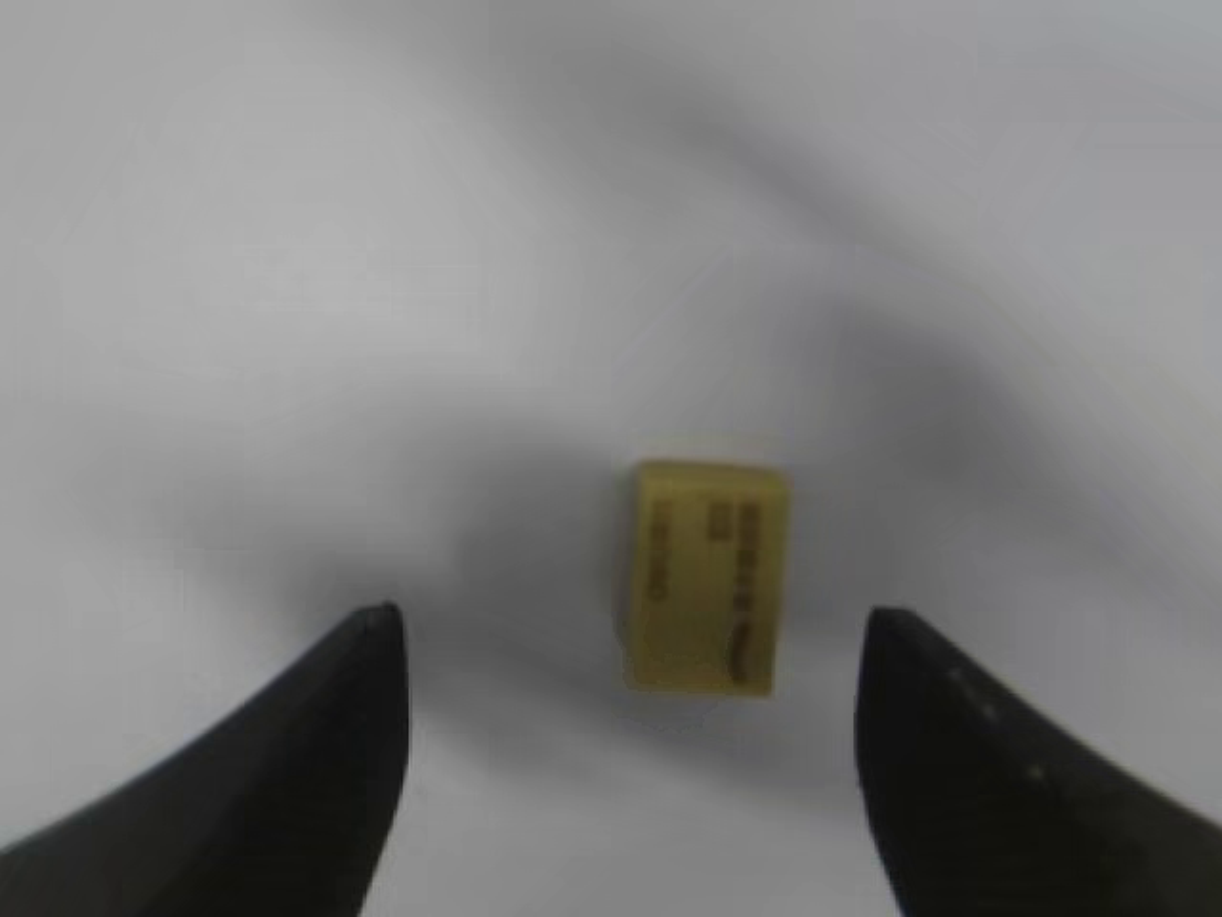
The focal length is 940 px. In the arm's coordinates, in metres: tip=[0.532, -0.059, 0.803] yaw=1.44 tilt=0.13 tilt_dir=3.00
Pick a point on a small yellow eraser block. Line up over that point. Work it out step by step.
Small yellow eraser block: at (711, 520)
Where the gripper would land: (630, 636)
Gap right in the image: about 0.012 m
Gap up in the image: about 0.019 m
Image right, in the arm's axes = (cos(yaw), sin(yaw)) = (cos(1.44), sin(1.44)) = (0.130, 0.991)
Image up, in the arm's axes = (-sin(yaw), cos(yaw)) = (-0.991, 0.130)
Move = gap right * image right + gap up * image up = 0.012 * (0.130, 0.991) + 0.019 * (-0.991, 0.130) = (-0.017, 0.014) m
New position = tip + move = (0.532, -0.059) + (-0.017, 0.014) = (0.515, -0.045) m
Distance to move = sqrt((-0.017)^2 + 0.014^2) = 0.022 m
Lined up to begin with (within 0.02 m)? 0.022 >= 0.02, so no
